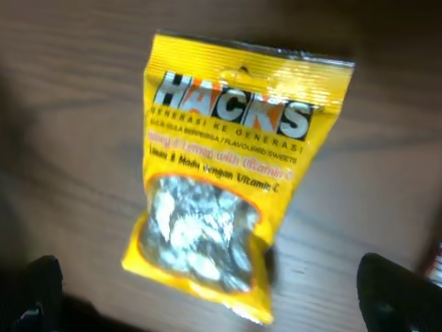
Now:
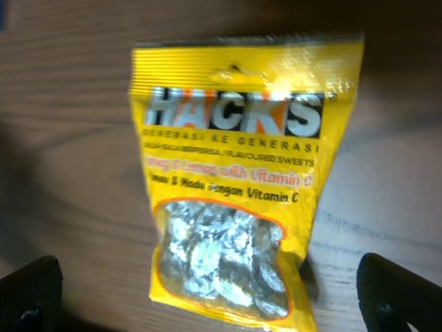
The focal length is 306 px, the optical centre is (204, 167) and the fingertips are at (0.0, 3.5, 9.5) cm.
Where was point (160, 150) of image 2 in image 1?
[163, 128]
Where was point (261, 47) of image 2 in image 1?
[269, 55]
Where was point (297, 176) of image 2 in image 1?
[281, 170]
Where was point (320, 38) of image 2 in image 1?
[319, 58]
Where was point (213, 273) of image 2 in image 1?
[192, 246]
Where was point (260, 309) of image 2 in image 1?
[225, 284]
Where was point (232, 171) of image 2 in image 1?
[226, 157]
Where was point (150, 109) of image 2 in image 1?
[160, 90]
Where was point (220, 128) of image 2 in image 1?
[221, 118]
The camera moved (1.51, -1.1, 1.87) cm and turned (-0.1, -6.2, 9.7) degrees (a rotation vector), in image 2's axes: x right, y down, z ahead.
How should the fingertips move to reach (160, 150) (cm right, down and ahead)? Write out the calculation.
Same point in image 1: (163, 128)
Lens distortion: small
With the camera's turn undone = (163, 128) rotated by (0.1, 6.2, -9.7) degrees = (190, 132)
Parallax in x = 190 - 160 = 30 px
Pixels from centre = 190 - 204 = -14 px
Depth = (focal length * move right - pixels from centre * move ahead) / parallax = (306 * 1.51 - (-14) * 1.87) / 30 = (462.06 - (-26.18)) / 30 = 488.24 / 30 = 16.3 cm
Right of the camera = (x - centre x) * depth / focal length = (160 - 204) * 16.3 / 306 = -2.3 cm
Down from the camera = (y - centre y) * depth / focal length = (150 - 167) * 16.3 / 306 = -0.9 cm
Offset = (right, down, depth) - fingertips = (-2.3, -0.9, 16.3) - (0.0, 3.5, 9.5) = (-2.3, -4.4, 6.8) cm
Is that point where the fingertips would close? no
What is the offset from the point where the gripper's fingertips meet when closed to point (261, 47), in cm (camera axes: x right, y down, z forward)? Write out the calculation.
Same point in image 1: (269, 55)
Lens distortion: small
With the camera's turn undone = (269, 55) rotated by (0.1, 6.2, -9.7) degrees = (284, 39)
Parallax in x = 284 - 261 = 23 px
Pixels from centre = 284 - 204 = 80 px
Depth = (focal length * move right - pixels from centre * move ahead) / parallax = (306 * 1.51 - 80 * 1.87) / 23 = (462.06 - 149.6) / 23 = 312.46 / 23 = 13.6 cm
Right of the camera = (x - centre x) * depth / focal length = (261 - 204) * 13.6 / 306 = 2.5 cm
Down from the camera = (y - centre y) * depth / focal length = (47 - 167) * 13.6 / 306 = -5.3 cm
Offset = (right, down, depth) - fingertips = (2.5, -5.3, 13.6) - (0.0, 3.5, 9.5) = (2.5, -8.8, 4.1) cm
Is that point where the fingertips would close? no
